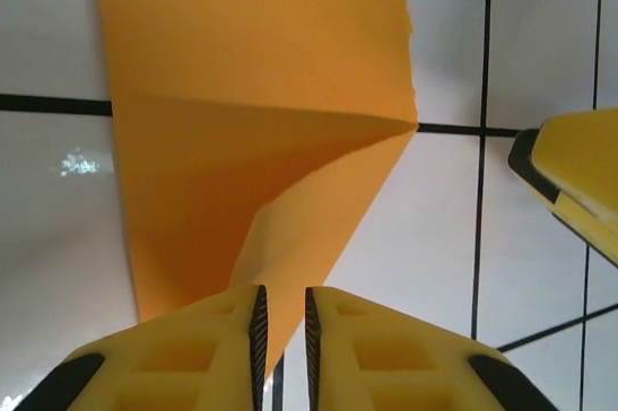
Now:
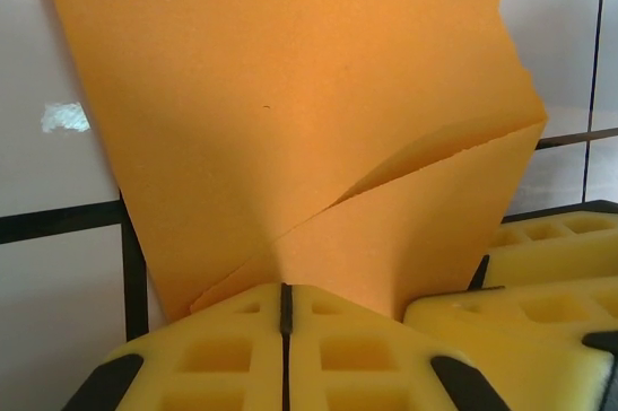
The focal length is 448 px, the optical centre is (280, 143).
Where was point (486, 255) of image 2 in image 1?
moved
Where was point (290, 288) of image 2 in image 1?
on the gripper
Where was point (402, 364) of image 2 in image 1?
on the gripper
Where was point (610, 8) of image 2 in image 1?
[607, 40]
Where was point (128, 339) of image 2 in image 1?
on the gripper
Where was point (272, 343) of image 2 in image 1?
on the gripper
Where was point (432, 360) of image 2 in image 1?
on the gripper
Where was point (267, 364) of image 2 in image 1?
on the gripper
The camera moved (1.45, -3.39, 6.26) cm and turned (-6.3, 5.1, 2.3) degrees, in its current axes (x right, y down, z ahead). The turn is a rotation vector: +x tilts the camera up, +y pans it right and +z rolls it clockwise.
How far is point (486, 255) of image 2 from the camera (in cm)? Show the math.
Same point in image 1: it moved, so can't triangulate
Estimated depth ≈ 11.7 cm
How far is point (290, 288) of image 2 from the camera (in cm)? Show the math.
Same point in image 1: it moves with the camera, so can't triangulate
Estimated depth ≈ 8.7 cm
